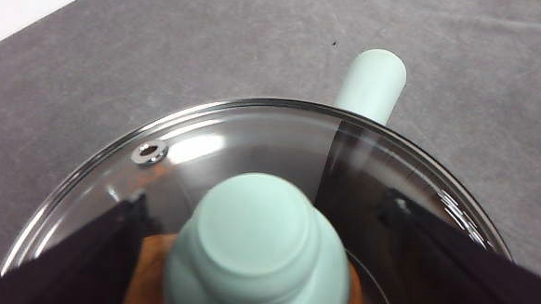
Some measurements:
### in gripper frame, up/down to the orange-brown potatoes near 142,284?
down by 0.7 cm

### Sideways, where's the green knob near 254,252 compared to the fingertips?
left by 0.4 cm

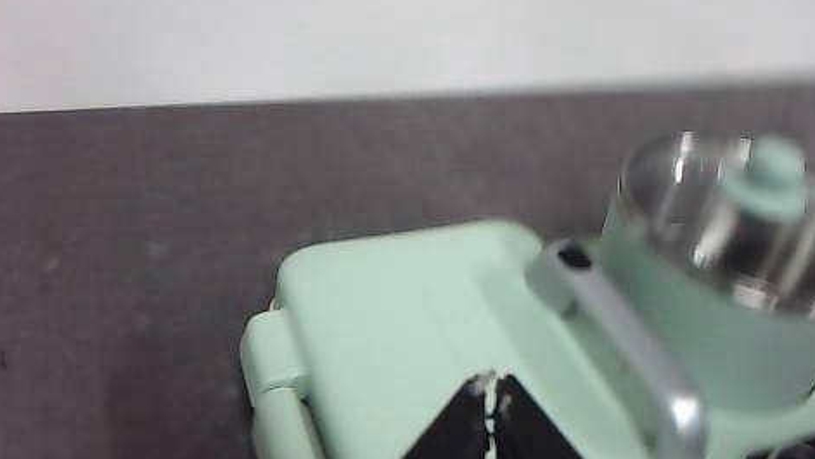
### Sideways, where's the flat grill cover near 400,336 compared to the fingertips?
left by 4.8 cm

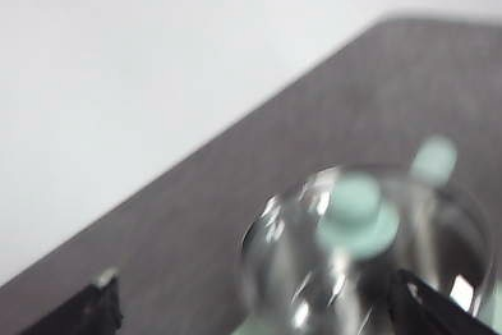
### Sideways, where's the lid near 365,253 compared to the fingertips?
right by 6.7 cm

